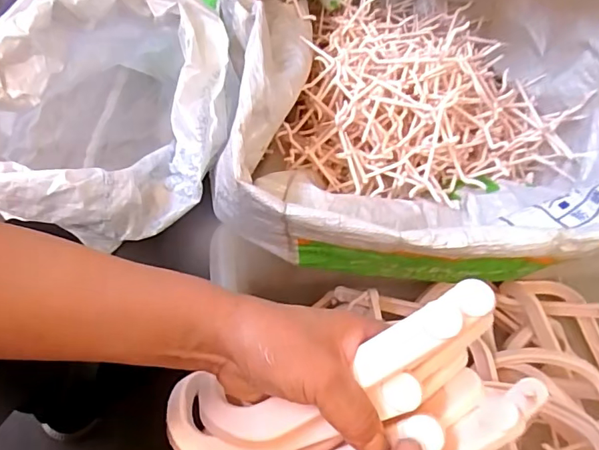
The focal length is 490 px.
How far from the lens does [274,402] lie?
30.1 centimetres

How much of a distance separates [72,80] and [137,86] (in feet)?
0.540

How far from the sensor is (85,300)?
0.883ft

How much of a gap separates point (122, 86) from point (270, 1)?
321 millimetres

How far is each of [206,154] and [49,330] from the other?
367 millimetres

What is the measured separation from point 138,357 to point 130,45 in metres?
0.635

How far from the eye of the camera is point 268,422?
0.297m

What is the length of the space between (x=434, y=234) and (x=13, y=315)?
374 mm

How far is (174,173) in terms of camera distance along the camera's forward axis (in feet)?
2.060

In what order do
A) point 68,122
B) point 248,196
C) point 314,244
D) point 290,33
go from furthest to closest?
point 68,122 → point 290,33 → point 314,244 → point 248,196

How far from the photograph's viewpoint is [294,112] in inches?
31.05

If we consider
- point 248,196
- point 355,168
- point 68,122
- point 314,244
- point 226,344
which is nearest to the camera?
point 226,344

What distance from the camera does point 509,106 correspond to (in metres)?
0.789

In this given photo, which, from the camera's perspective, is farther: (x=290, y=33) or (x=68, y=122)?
(x=68, y=122)

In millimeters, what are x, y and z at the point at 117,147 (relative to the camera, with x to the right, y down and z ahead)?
(-346, -146, 884)

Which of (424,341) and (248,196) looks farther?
(248,196)

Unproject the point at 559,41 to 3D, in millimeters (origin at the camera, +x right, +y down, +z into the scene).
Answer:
(375, -271, 784)

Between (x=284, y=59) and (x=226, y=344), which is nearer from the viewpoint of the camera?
(x=226, y=344)

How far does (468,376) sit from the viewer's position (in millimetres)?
316

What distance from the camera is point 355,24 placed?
2.827ft

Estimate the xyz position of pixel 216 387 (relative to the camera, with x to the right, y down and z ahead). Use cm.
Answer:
(-5.7, 10.9, 32.9)

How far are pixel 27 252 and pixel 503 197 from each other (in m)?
0.586

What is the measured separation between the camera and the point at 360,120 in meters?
0.717
